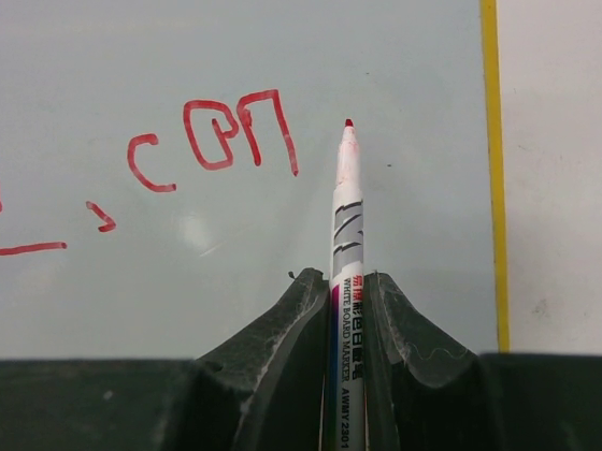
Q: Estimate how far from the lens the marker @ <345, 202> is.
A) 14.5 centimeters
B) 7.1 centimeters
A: A
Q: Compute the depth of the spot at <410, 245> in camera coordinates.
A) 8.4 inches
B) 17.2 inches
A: A
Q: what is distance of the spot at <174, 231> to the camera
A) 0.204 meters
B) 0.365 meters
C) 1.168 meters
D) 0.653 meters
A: A
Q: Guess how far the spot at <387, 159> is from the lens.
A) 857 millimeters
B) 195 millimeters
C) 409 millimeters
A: B
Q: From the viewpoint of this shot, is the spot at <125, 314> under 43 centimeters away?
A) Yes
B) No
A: A
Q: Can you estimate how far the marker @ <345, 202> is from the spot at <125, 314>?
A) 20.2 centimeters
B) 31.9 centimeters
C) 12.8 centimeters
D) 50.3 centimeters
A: C
